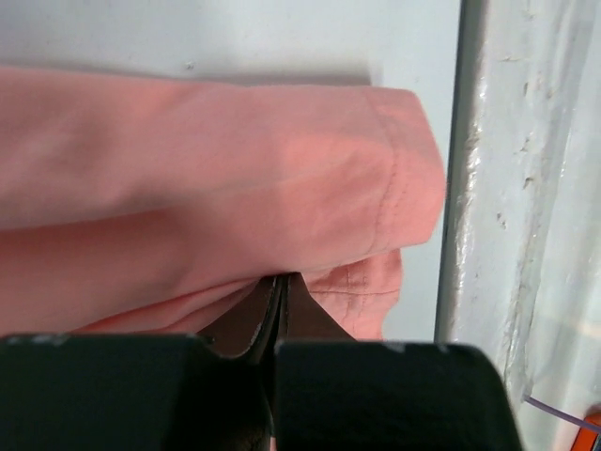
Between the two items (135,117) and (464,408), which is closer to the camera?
(464,408)

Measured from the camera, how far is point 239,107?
11.0cm

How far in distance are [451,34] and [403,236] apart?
0.098 m

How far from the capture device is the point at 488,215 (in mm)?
232

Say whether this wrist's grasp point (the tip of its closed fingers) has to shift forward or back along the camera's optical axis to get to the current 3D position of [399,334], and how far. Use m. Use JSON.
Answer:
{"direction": "forward", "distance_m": 0.075}

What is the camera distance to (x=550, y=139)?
246 millimetres

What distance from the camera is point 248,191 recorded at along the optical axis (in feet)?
0.370

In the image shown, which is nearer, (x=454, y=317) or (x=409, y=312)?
(x=409, y=312)

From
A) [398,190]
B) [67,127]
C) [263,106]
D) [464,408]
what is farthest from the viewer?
[398,190]

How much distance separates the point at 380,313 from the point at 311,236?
0.208ft

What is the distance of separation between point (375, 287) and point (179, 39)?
0.118 metres

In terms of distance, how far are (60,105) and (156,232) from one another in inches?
1.57

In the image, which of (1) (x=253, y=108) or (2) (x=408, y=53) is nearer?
(1) (x=253, y=108)

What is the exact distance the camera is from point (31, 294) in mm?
95

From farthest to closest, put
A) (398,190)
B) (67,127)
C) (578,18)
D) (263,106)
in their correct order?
(578,18)
(398,190)
(263,106)
(67,127)

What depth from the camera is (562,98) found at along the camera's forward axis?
0.782 feet

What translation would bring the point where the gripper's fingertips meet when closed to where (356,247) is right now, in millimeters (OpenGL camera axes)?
(27, 10, 11)

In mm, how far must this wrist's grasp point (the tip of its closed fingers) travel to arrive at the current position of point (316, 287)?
14

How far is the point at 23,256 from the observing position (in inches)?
3.66

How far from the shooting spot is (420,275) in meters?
0.216

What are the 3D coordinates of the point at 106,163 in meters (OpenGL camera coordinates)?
(-0.050, 0.017, -0.095)

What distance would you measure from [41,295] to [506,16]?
0.226 m

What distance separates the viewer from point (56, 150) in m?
0.091

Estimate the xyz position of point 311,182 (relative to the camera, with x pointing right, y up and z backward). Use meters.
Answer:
(0.004, 0.015, -0.122)

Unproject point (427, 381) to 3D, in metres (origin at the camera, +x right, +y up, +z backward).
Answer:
(0.011, -0.013, -0.031)

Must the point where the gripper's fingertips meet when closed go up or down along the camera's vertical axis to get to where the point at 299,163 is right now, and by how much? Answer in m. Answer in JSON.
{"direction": "up", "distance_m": 0.038}

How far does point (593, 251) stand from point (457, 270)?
0.833 feet
